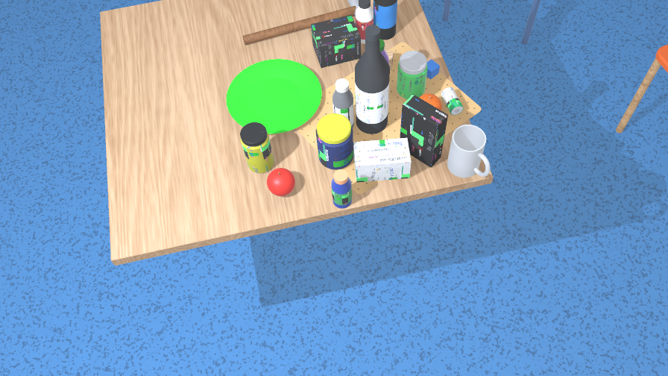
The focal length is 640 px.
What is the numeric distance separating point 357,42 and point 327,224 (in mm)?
1017

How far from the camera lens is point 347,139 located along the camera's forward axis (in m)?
1.392

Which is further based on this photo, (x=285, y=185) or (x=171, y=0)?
(x=171, y=0)

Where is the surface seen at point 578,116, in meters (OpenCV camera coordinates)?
(1.027, -0.302, 2.681)

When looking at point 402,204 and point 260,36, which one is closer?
point 260,36

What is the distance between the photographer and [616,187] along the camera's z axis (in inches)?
98.23

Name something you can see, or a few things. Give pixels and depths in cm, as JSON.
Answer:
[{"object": "bottle", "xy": [364, 18], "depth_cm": 159.3}, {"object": "box", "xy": [423, 129], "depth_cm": 136.8}]

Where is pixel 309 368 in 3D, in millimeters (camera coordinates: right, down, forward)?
(-85, 618, 2184)

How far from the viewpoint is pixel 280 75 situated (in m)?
1.617

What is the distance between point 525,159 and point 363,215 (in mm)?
703

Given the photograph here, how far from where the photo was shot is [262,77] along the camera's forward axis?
63.62 inches

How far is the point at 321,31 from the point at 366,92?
290 mm

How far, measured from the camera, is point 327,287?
7.658 ft

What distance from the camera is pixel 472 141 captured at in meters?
1.434

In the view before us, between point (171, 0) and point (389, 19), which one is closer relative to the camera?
point (389, 19)

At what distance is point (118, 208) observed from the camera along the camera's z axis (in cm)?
144.3

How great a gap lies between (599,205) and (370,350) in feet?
3.451

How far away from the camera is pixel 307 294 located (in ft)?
7.625
